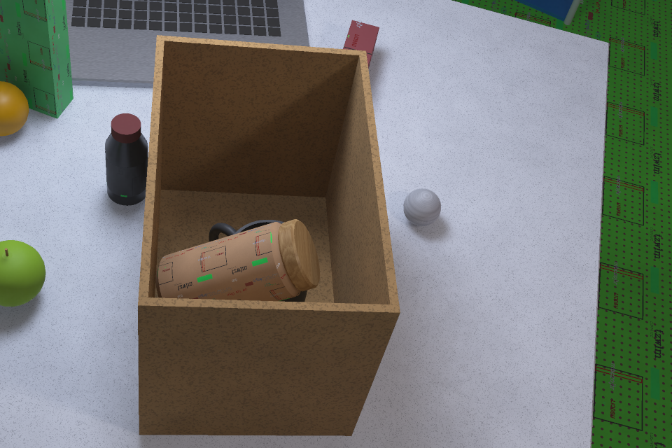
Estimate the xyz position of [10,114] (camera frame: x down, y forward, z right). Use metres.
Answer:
(-0.119, 1.023, -0.355)

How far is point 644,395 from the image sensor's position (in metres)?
1.91

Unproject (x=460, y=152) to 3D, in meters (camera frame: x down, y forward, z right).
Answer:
(-0.089, 1.158, 0.153)

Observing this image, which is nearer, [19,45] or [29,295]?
[29,295]

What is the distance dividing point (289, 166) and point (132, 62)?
26.6 centimetres

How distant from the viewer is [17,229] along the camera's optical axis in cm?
98.4

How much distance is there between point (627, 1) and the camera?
274.9cm

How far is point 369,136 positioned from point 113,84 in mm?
421

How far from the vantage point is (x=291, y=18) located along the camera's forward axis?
124.4 cm

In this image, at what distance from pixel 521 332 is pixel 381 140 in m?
0.30

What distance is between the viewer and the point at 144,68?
1143 mm

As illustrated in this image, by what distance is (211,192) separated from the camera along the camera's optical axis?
3.452ft

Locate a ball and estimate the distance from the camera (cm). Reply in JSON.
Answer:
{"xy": [422, 207], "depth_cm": 104.3}

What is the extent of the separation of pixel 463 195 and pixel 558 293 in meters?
0.16

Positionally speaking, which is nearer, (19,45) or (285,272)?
(285,272)

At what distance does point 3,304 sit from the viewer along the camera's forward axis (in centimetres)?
90.0

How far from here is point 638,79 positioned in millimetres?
2535

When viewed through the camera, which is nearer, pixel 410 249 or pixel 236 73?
pixel 236 73
